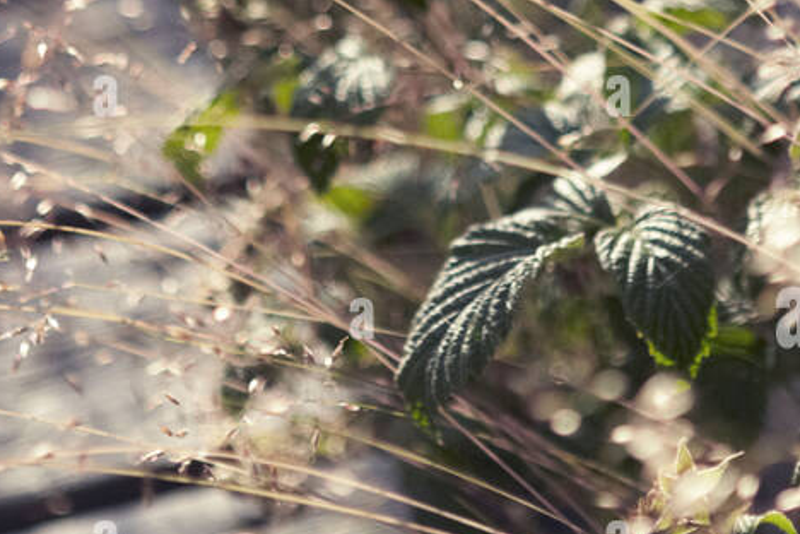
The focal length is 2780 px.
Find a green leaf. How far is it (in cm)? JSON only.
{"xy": [477, 302], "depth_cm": 93.1}
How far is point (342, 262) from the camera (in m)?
1.10
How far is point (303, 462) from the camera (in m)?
1.01
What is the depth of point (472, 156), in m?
1.04
